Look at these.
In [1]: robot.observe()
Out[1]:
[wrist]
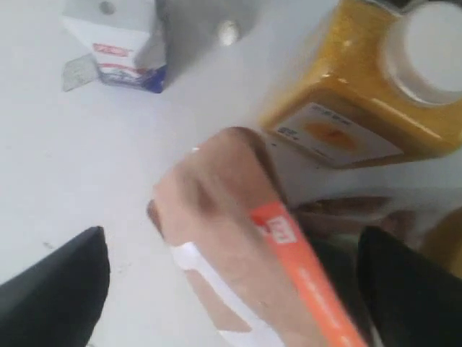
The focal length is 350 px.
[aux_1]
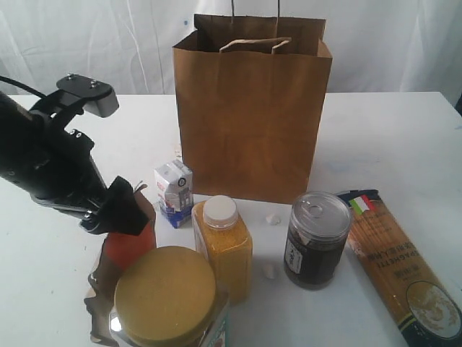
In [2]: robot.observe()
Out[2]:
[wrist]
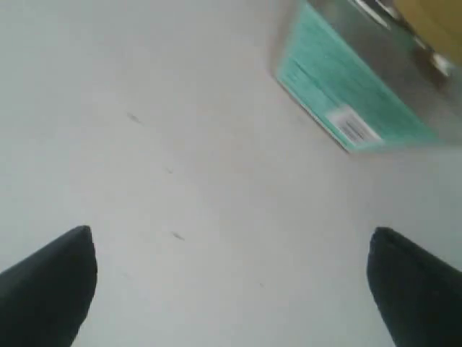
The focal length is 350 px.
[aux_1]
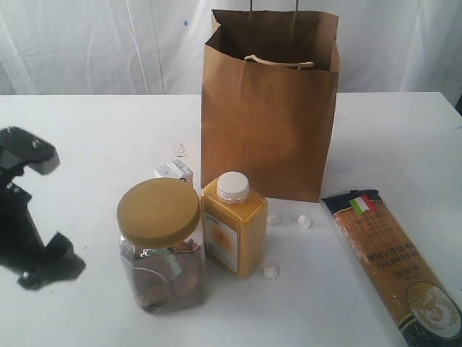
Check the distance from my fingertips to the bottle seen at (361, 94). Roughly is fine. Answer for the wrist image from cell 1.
4 in
